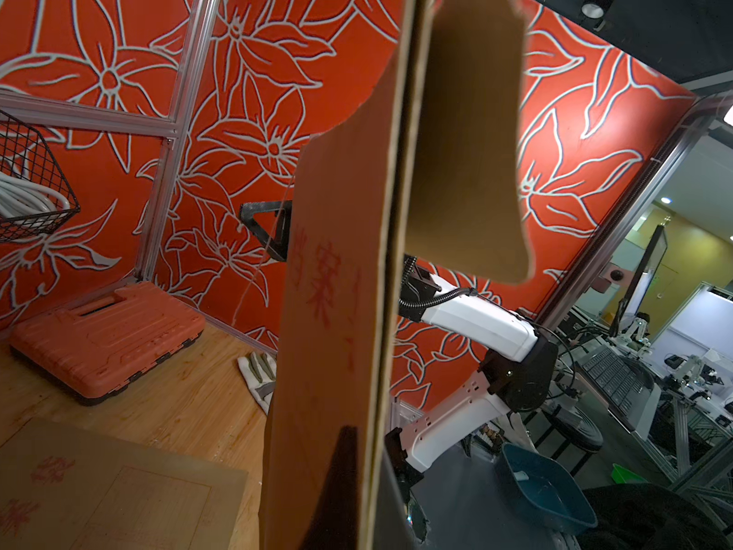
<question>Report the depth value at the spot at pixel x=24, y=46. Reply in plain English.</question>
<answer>The estimated depth of the spot at pixel x=24, y=46 from the camera is 41.1 cm.</answer>
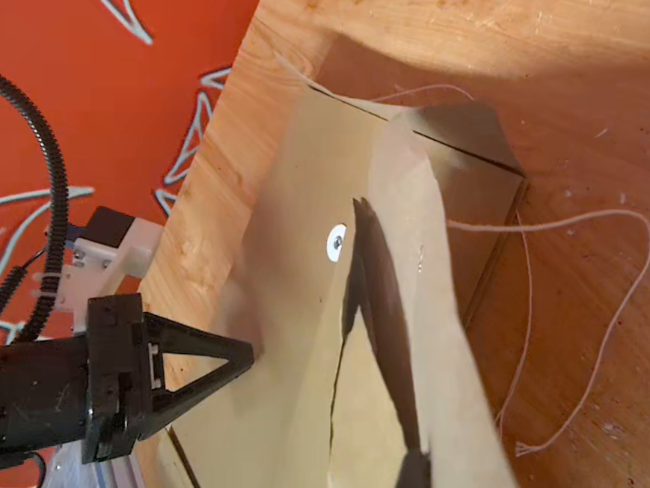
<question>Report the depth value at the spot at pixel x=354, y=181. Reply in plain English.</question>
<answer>The estimated depth of the spot at pixel x=354, y=181 from the camera is 35.6 cm.</answer>
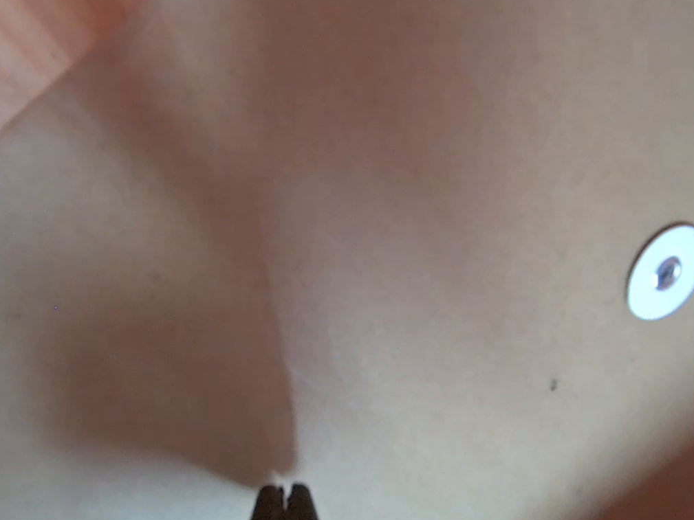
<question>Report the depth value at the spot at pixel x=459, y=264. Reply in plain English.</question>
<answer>The estimated depth of the spot at pixel x=459, y=264 from the camera is 10.2 cm.</answer>
